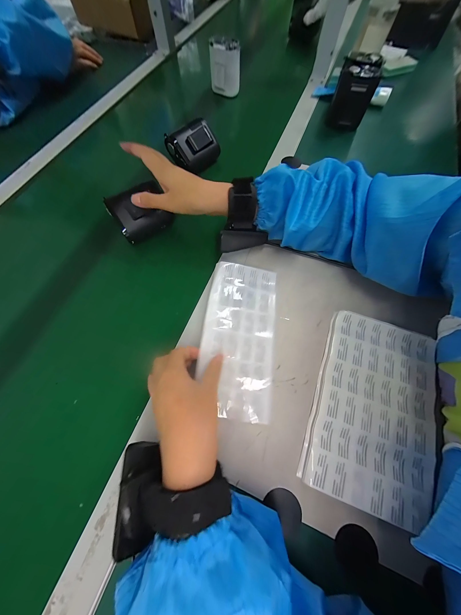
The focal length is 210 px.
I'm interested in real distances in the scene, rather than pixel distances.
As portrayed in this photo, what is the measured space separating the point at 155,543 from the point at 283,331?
0.215 metres

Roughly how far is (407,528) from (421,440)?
78 mm

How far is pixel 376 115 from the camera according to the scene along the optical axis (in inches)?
18.78

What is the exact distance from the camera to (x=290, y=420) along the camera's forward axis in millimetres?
233

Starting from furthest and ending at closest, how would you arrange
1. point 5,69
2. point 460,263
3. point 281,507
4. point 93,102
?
point 93,102, point 5,69, point 281,507, point 460,263

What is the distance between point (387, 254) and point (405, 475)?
0.229 m

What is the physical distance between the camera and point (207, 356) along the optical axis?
24.4cm

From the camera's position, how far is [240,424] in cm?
22.9

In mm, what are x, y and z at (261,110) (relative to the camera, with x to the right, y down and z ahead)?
(78, -503, 532)

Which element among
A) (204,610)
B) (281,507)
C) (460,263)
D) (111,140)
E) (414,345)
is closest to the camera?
(204,610)

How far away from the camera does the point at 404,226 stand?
21.1 cm

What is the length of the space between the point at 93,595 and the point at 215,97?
2.843ft

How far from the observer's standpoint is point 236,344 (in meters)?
0.257

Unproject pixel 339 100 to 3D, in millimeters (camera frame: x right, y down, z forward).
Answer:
(211, -399, 402)

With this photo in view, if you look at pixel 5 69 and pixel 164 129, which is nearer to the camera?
pixel 5 69

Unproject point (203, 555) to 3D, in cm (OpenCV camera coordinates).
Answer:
(-1.7, 15.1, 12.7)

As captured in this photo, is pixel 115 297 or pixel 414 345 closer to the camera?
pixel 414 345

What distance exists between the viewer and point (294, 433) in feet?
0.748

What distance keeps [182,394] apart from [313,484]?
15.8 cm

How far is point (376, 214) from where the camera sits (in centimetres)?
23.4

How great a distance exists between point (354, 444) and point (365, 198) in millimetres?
278

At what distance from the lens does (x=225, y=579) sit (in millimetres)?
124

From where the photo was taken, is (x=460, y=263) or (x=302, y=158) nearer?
(x=460, y=263)
